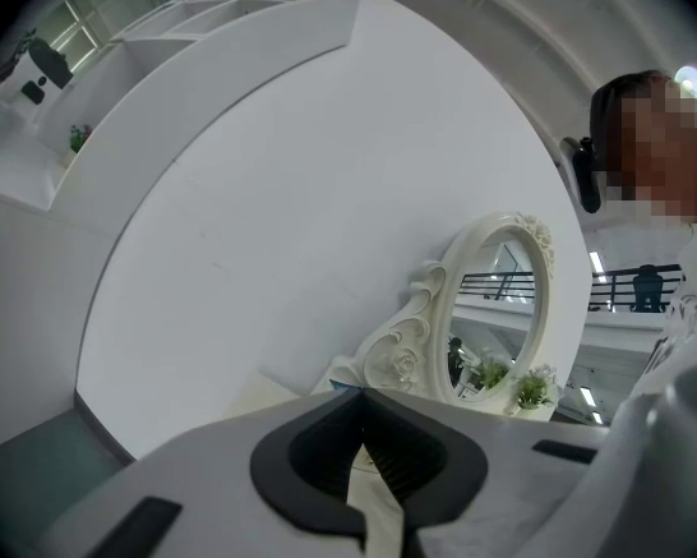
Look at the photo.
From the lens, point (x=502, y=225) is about 452 millimeters away.
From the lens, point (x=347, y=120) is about 494 millimeters away.
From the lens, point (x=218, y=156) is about 434 millimeters away.
